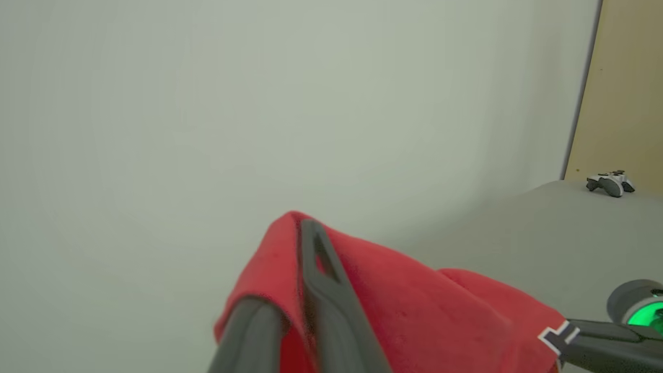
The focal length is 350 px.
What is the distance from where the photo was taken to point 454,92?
3.535 feet

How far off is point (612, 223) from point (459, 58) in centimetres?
58.3

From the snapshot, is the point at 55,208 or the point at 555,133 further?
the point at 555,133

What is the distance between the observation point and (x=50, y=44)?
488mm

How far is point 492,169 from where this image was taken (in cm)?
131.9

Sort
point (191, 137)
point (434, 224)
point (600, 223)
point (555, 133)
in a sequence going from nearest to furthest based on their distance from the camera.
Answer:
1. point (191, 137)
2. point (600, 223)
3. point (434, 224)
4. point (555, 133)

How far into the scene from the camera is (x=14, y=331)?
51.5 centimetres

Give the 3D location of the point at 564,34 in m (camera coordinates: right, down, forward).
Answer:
(0.890, -0.580, 1.412)

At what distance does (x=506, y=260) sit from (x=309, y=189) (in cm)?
44.2

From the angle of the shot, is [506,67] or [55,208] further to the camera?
[506,67]

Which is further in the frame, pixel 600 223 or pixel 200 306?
pixel 600 223

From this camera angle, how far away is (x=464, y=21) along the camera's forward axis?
1024 mm

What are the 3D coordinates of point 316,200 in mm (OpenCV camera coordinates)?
(-38, 35, 856)

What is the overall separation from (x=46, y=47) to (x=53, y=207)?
0.247 m

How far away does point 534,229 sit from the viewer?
0.852 meters

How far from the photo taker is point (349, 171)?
0.897m

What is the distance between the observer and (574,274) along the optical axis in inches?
26.06

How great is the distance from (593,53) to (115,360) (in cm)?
188.4

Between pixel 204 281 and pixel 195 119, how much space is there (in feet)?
1.110

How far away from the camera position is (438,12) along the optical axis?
0.953 metres

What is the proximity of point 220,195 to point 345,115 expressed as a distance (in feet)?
1.154

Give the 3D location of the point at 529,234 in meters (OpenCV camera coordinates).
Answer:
(0.452, 0.112, 0.828)

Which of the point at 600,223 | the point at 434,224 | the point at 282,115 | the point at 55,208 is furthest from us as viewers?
the point at 434,224
